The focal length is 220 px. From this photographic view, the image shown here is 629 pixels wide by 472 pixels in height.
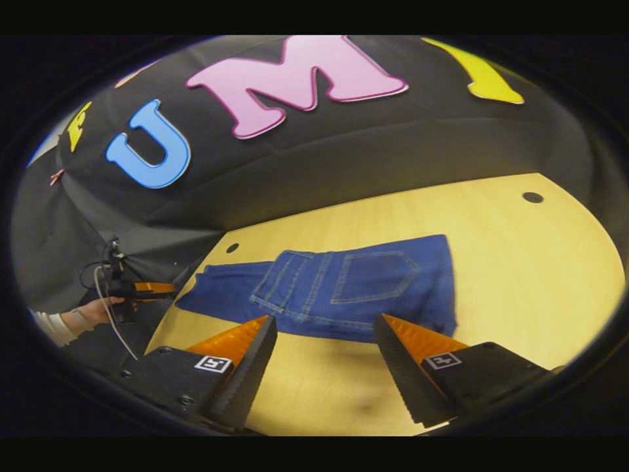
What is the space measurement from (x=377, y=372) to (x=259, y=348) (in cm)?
17.8

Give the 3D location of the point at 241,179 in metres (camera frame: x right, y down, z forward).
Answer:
(-0.195, -0.172, 0.517)

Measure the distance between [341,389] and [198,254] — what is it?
38.31 inches

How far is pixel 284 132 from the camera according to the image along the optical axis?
390mm

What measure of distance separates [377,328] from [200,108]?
1.773ft

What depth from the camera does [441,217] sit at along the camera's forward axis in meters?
0.354

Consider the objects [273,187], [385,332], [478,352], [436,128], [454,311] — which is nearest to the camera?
[478,352]

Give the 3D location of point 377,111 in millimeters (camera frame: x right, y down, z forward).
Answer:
(118, -273, 321)

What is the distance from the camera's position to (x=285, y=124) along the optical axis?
37.2cm

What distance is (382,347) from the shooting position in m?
0.116

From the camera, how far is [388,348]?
10.4cm

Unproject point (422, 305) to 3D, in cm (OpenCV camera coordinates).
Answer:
(13.4, 9.7, 22.3)

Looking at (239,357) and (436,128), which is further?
(436,128)

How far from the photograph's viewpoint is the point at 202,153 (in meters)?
0.441

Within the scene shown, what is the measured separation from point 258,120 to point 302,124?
9.4 centimetres

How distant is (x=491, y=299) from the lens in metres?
0.185

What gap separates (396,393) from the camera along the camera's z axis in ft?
0.507

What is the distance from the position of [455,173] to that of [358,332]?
0.442 m

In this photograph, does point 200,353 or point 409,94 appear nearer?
point 200,353

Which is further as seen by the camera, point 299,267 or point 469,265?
point 299,267

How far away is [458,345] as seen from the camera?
0.079 metres

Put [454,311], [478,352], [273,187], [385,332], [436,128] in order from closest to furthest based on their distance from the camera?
1. [478,352]
2. [385,332]
3. [454,311]
4. [436,128]
5. [273,187]

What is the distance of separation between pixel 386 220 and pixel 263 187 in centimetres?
33.2
